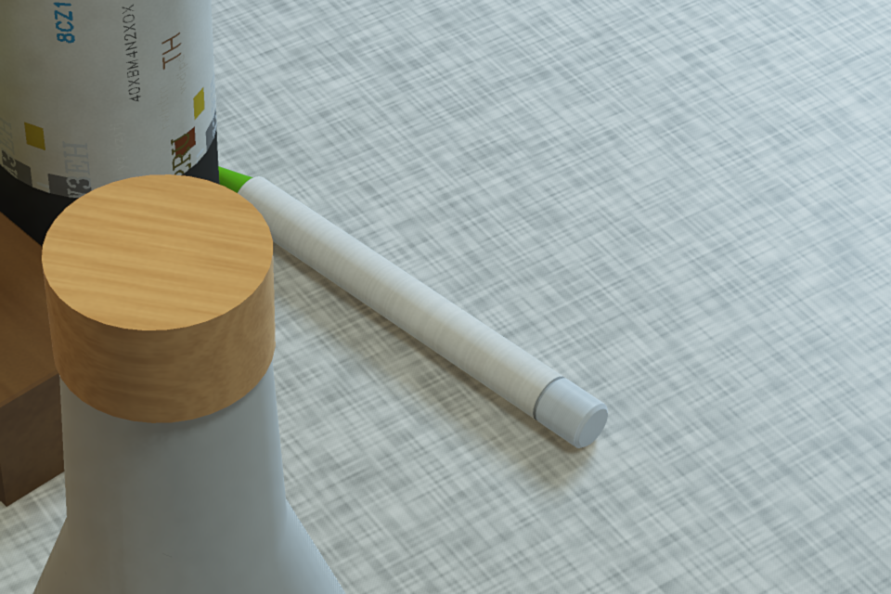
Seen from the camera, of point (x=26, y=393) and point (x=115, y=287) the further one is point (x=26, y=393).
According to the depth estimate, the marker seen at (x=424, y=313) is 61.6 cm from the camera.
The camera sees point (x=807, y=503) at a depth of 58.8 cm.
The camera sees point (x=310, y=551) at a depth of 35.5 cm.
